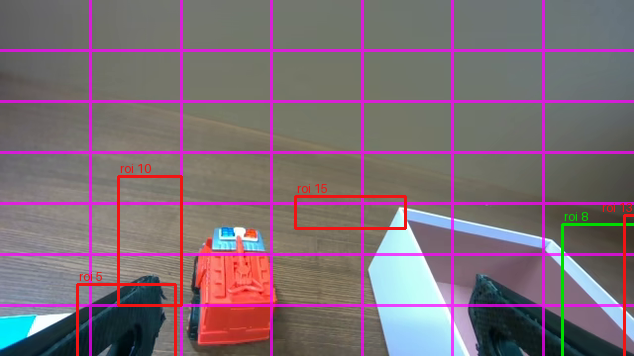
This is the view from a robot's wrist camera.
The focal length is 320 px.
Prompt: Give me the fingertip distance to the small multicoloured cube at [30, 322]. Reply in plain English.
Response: I'd put it at 18.5 centimeters.

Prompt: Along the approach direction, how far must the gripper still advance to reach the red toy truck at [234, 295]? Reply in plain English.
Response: Around 8.7 centimeters forward.

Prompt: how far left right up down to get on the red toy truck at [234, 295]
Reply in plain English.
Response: Adjust 5.5 centimeters left and 9.2 centimeters down.

